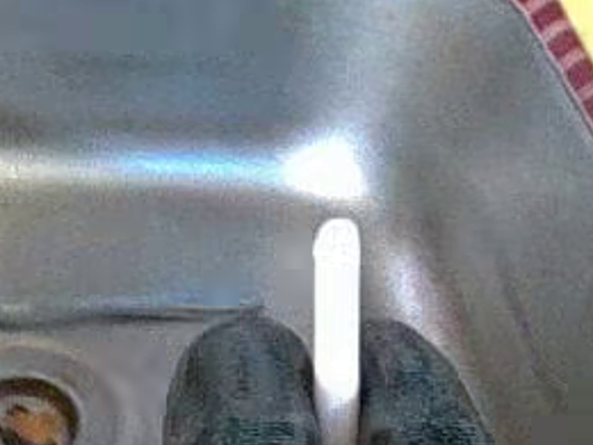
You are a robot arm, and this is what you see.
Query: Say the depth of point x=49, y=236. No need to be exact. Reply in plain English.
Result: The range from the camera to point x=49, y=236 is 43 cm.
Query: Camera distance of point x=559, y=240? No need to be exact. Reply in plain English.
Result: The z-distance from the camera to point x=559, y=240 is 34 cm.
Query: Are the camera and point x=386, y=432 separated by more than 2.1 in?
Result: yes
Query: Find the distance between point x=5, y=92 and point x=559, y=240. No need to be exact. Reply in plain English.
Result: The direct distance between point x=5, y=92 and point x=559, y=240 works out to 26 cm.
